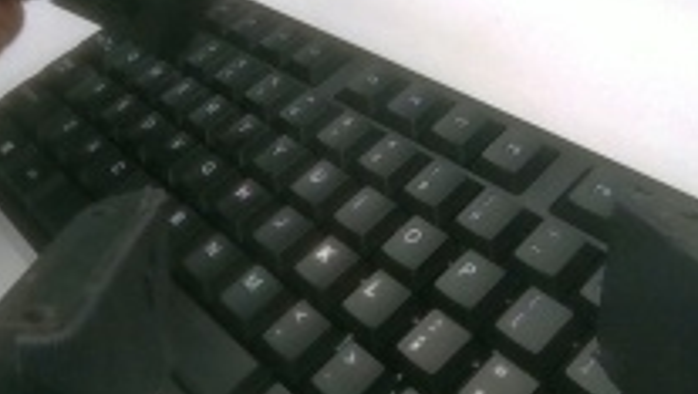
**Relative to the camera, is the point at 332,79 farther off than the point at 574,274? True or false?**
True.

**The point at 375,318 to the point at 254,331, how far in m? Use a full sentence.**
The 3D distance between the point at 375,318 and the point at 254,331 comes to 0.033 m.

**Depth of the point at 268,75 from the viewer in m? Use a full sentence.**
The photo places the point at 268,75 at a depth of 0.255 m.

